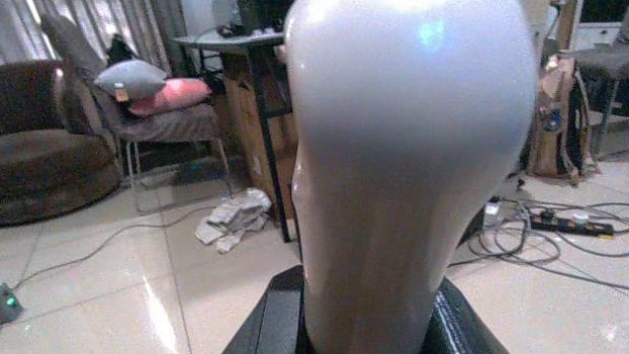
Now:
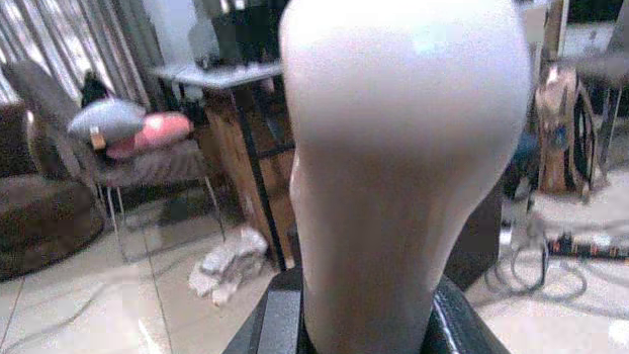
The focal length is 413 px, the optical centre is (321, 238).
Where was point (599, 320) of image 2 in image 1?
[567, 282]
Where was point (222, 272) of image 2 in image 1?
[227, 224]
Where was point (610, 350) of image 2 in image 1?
[572, 306]
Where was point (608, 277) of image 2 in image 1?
[581, 247]
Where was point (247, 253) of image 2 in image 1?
[251, 208]
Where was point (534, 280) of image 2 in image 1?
[513, 246]
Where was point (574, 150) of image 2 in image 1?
[567, 135]
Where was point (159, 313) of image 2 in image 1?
[167, 256]
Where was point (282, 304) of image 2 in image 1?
on the gripper
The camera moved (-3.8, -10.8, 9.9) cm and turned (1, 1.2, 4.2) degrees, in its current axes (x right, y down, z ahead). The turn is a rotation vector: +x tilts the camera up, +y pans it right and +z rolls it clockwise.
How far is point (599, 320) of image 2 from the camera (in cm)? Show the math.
Match in image 1: (567, 282)
Lens distortion: small
With the camera's turn undone = (567, 282) rotated by (-1, -1.2, -4.2) degrees = (559, 271)
Parallax in y = 271 − 320 = -49 px
Pixels from centre = 271 − 238 = 33 px
Depth = (focal length × move down − pixels from centre × move ahead) ÷ parallax = (413 × (-10.8) − 33 × 9.9) ÷ (-49) = (-4460.4 − 326.7) ÷ (-49) = -4787.1 ÷ (-49) = 97.7 cm
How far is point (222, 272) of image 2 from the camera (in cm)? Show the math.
Match in image 1: (227, 224)
Lens distortion: small
With the camera's turn undone = (227, 224) rotated by (-1, -1.2, -4.2) degrees = (217, 238)
Parallax in y = 238 − 272 = -34 px
Pixels from centre = 238 − 238 = 0 px
Depth = (focal length × move down − pixels from centre × move ahead) ÷ parallax = (413 × (-10.8) − 0 × 9.9) ÷ (-34) = (-4460.4 − 0) ÷ (-34) = -4460.4 ÷ (-34) = 131.2 cm
